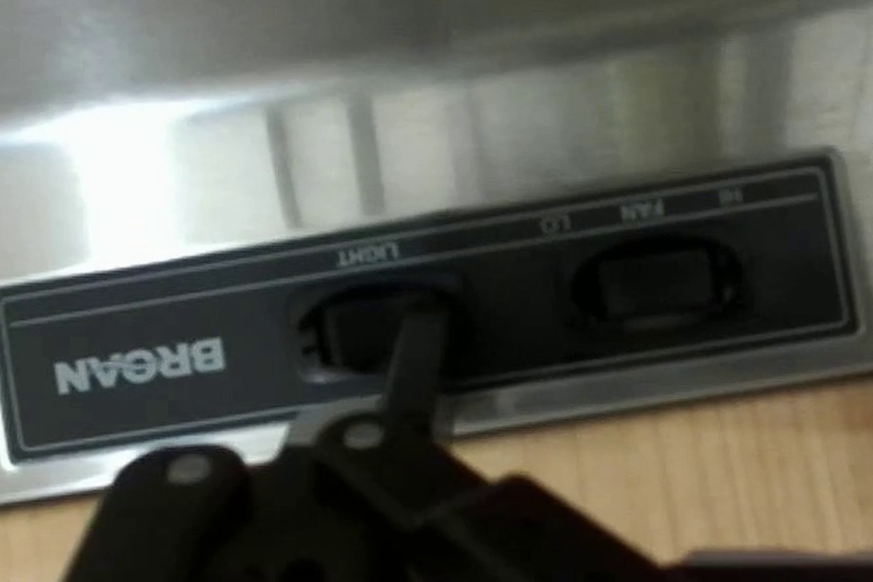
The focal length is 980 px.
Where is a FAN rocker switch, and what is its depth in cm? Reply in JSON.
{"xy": [658, 284], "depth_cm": 15.8}
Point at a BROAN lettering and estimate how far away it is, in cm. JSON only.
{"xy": [142, 365], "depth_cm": 16.6}
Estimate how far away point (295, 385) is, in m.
0.165
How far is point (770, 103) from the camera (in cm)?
16.0
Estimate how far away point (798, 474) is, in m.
0.163
